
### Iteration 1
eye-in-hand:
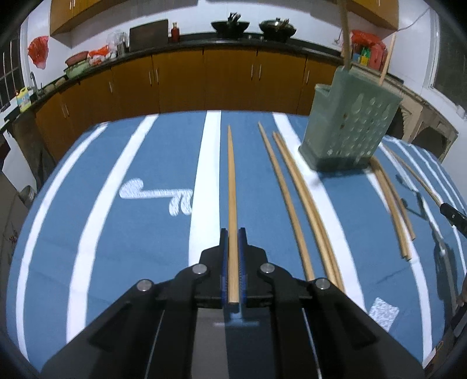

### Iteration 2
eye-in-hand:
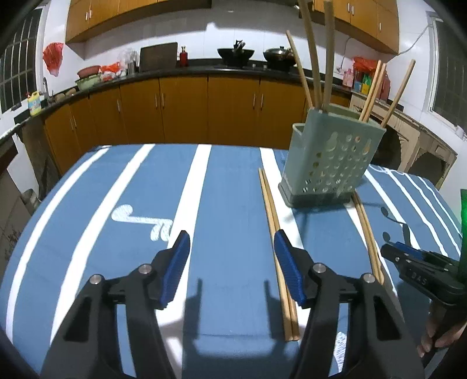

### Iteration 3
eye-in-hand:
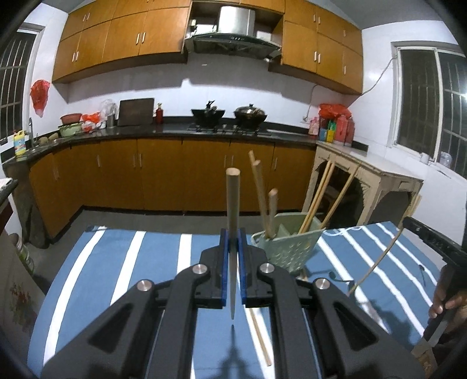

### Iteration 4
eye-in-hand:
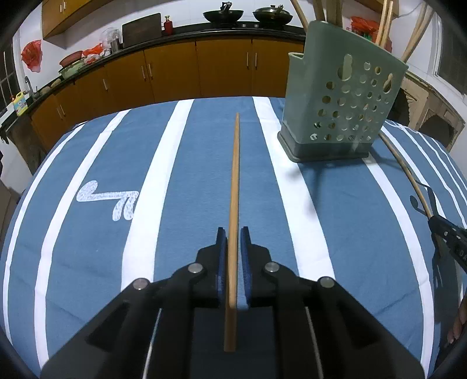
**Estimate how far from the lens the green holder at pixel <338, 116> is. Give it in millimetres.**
The depth is 140 mm.

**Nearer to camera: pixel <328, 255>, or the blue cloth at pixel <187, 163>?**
That would be pixel <328, 255>.

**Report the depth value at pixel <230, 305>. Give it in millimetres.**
Roughly 80 mm.

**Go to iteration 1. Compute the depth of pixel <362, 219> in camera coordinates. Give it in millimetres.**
About 174 mm from the camera.

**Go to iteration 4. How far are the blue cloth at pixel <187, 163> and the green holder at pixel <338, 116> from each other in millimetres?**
roughly 160 mm

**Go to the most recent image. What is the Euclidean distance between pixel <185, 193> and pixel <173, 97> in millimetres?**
Looks like 1324 mm.

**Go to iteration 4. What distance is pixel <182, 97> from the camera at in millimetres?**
Somewhere near 1204 mm.

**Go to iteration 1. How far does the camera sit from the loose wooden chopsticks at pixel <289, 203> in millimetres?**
About 185 mm.

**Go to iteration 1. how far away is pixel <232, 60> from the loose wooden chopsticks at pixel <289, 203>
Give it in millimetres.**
About 1240 mm.

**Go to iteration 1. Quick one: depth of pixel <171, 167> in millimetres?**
The depth is 222 mm.

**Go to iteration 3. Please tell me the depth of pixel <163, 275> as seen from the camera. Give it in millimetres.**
That's 329 mm.

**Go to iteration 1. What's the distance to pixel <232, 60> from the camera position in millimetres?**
1014 mm from the camera.

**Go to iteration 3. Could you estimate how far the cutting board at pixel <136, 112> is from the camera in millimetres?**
1567 mm or so.

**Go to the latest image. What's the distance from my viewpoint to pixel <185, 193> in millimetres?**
About 156 mm.

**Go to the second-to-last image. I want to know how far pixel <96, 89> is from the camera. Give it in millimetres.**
It's 1374 mm away.

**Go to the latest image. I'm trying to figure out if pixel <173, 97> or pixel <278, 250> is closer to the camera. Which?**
Looks like pixel <278, 250>.

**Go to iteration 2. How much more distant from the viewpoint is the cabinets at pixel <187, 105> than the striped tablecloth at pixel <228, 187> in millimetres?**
Just about 953 mm.

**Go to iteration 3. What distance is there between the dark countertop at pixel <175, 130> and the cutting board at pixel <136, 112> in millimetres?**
I'd say 677 mm.

